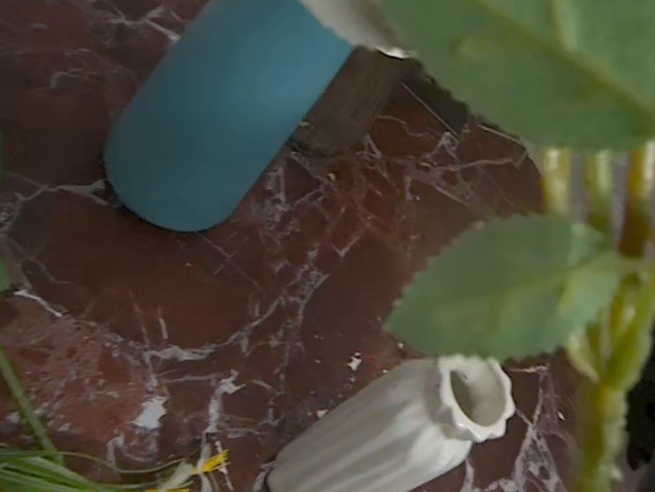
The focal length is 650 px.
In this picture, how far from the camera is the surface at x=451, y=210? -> around 70.1 cm
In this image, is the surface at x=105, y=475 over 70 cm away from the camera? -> no
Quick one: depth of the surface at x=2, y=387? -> around 42.7 cm
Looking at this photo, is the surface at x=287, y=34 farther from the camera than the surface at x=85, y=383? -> no
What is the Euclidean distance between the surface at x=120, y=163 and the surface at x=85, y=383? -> around 13.4 cm
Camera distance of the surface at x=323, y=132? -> around 59.9 cm
